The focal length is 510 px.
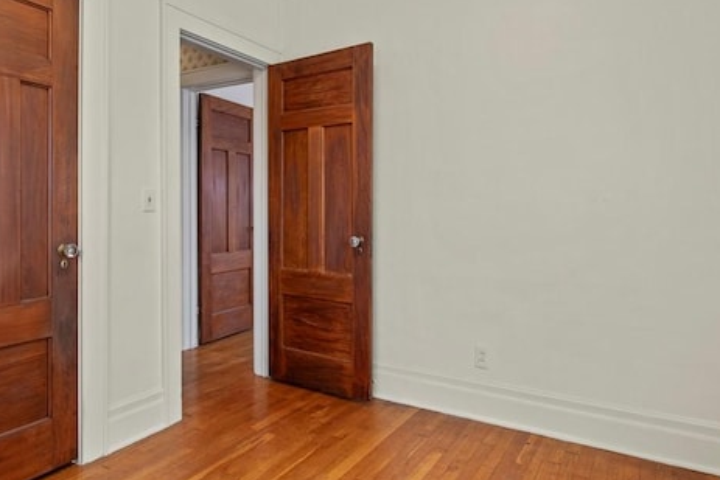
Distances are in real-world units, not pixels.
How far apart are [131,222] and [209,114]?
217cm

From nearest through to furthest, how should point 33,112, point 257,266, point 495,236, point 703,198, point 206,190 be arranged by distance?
point 33,112
point 703,198
point 495,236
point 257,266
point 206,190

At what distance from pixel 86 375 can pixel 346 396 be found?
1.53 meters

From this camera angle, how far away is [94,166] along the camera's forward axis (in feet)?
7.50

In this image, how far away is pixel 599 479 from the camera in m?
2.37

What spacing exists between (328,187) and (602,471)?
2.04m

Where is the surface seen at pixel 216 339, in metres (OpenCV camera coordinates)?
(-1.29, 0.89, 4.56)

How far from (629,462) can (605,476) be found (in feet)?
0.74

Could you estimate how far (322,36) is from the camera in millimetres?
3401

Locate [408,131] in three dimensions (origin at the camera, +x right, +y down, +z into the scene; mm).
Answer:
(287, -665, 3138)

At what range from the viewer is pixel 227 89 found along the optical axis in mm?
4783

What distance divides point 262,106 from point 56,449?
2.37 metres

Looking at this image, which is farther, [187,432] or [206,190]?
[206,190]

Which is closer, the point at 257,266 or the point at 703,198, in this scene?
the point at 703,198

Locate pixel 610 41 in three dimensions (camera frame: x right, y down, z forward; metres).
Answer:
(1.23, -0.99, 2.61)

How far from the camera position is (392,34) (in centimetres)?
316

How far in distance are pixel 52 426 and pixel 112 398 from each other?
0.29m

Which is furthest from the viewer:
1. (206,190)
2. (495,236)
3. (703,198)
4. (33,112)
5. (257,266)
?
(206,190)

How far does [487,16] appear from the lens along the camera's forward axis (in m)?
2.89

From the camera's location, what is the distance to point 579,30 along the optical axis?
267cm

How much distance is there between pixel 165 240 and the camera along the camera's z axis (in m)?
2.69

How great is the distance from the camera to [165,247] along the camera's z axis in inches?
106

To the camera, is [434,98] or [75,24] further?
[434,98]
